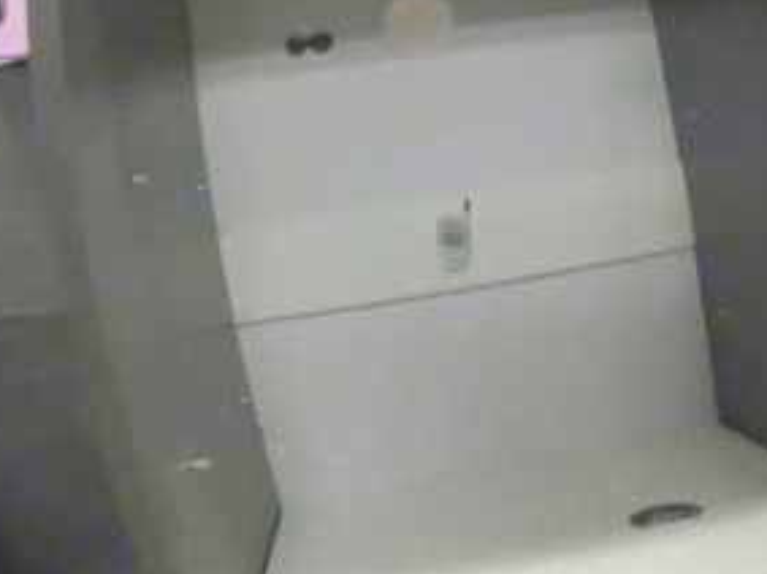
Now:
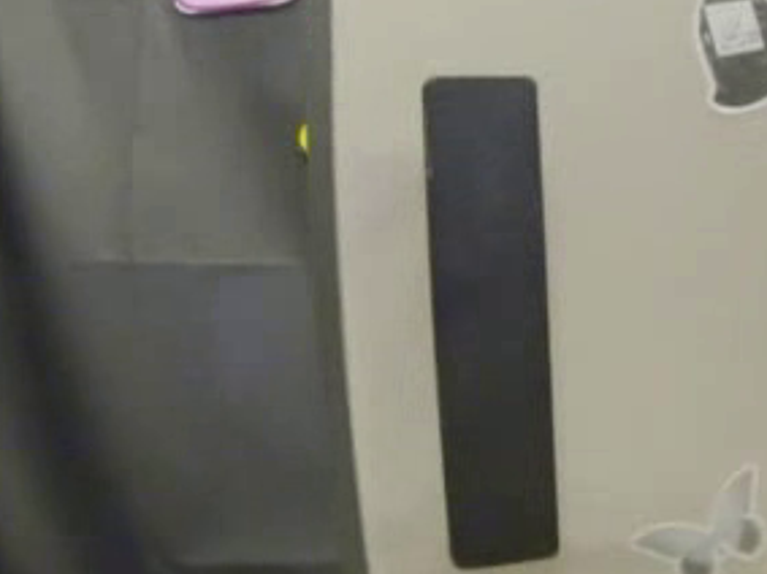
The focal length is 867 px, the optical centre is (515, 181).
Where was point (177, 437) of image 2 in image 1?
[47, 486]
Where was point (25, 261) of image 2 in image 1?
out of view
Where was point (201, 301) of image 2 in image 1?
[47, 350]
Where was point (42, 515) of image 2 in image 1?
out of view
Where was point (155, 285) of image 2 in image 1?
[1, 339]
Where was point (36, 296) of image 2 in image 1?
out of view
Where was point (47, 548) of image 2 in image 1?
out of view
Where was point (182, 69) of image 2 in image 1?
out of view
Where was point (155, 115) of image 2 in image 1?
out of view
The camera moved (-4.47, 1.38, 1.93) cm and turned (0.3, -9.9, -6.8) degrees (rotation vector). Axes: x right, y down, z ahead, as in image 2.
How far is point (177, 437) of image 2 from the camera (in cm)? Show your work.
Match in image 1: (47, 486)
Lens distortion: too large to triangulate
Depth by eye ≈ 92.4 cm
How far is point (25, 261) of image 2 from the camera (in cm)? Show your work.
Match in image 1: out of view, so can't triangulate
Depth by eye ≈ 94.7 cm
